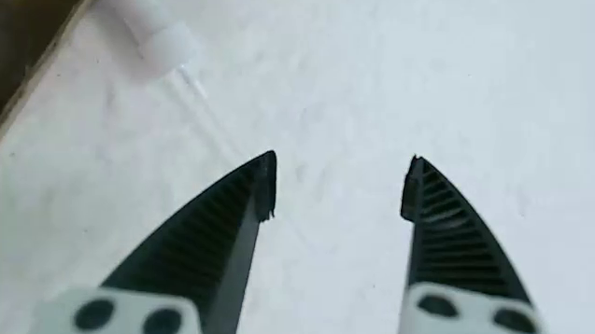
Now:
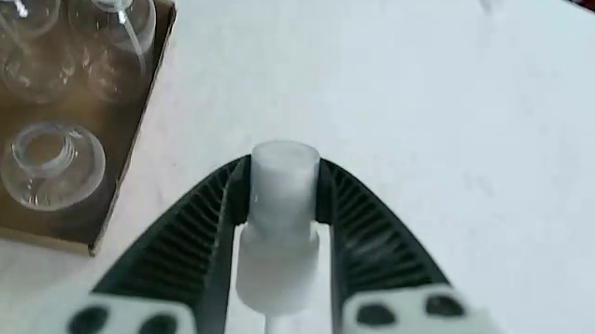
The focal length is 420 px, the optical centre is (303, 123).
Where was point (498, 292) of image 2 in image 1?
hidden
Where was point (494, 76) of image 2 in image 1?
[550, 70]
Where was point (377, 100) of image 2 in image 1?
[414, 56]
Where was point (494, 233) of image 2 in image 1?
hidden
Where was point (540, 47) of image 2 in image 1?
out of view
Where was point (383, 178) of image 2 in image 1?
[388, 157]
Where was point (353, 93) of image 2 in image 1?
[388, 38]
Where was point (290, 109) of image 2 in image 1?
[304, 33]
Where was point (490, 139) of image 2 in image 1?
[519, 144]
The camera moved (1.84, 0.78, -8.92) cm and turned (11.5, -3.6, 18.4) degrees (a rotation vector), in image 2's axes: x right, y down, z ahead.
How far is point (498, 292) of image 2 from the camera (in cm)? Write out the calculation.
Same point in image 1: hidden, so can't triangulate
Estimated depth ~ 35.4 cm
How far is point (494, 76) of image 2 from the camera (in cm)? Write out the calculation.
Same point in image 1: (550, 70)
Lens distortion: small
With the camera's turn undone = (550, 70) rotated by (-11.5, 3.6, -18.4) degrees = (563, 72)
Shift in x = 563 - 494 = 69 px
Pixels from centre = 563 - 303 = 260 px
Depth = (focal length * move right - pixels from centre * move ahead) / shift = (420 * 1.84 - 260 * (-8.92)) / 69 = (772.8 - (-2319.2)) / 69 = 3092 / 69 = 44.8 cm
